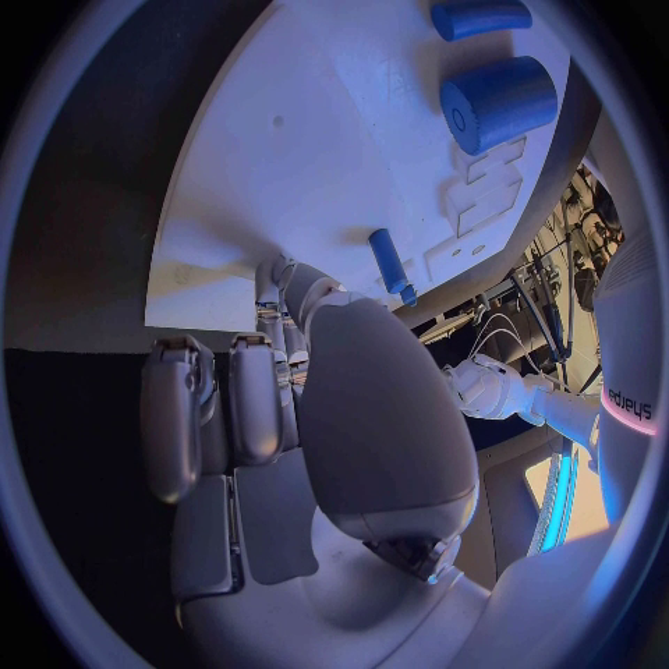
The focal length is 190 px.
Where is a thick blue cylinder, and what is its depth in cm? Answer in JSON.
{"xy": [393, 275], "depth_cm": 12.3}
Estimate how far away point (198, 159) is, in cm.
5.8
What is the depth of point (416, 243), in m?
0.176
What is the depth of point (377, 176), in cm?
9.9
